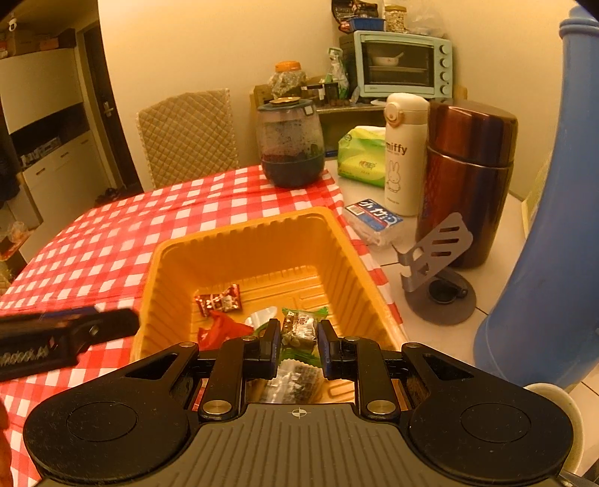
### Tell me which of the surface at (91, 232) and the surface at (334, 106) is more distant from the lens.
surface at (334, 106)

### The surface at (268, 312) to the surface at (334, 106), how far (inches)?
38.1

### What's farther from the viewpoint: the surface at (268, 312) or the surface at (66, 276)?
surface at (66, 276)

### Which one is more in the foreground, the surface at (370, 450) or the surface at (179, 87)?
surface at (370, 450)

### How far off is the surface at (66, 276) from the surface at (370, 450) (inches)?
22.9

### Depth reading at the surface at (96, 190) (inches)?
94.6

